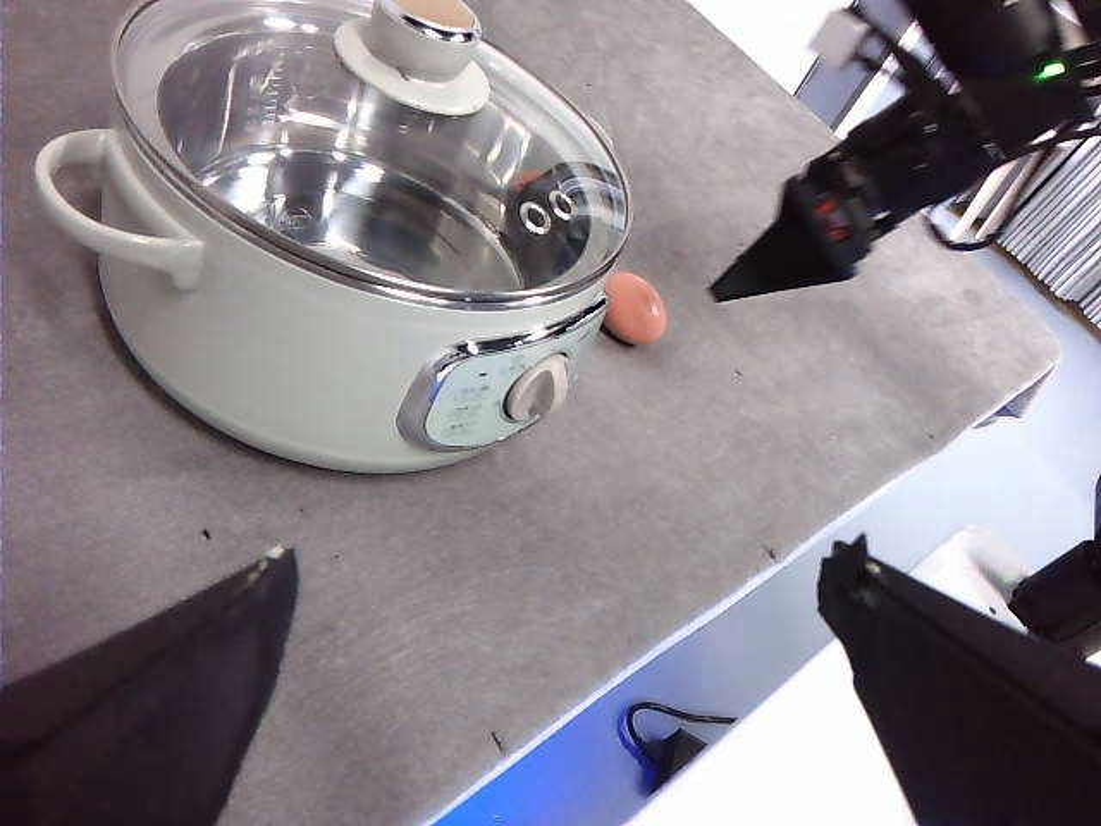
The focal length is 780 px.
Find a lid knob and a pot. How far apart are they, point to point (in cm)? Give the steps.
Lid knob: pixel (410, 50), depth ≈ 32.7 cm
Pot: pixel (356, 236), depth ≈ 46.8 cm
Offset in the image plane ≈ 7.5 cm
Depth offset = 46.8 − 32.7 = 14.1 cm
Straight-line distance = √(offset in the image plane² + depth offset²) = √(7.5² + 14.1²) = 16.0 cm
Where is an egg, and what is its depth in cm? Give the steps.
Location: (637, 319)
Edges: (635, 274), (635, 343)
Apparent span = 343 − 274 = 69 px
True span ≈ 5.1 cm
Distance = focal length × true span / apparent span = 780 × 5.1 / 69 = 57.7 cm
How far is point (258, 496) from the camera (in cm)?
37.7
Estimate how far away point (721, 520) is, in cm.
49.3
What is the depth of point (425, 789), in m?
0.33
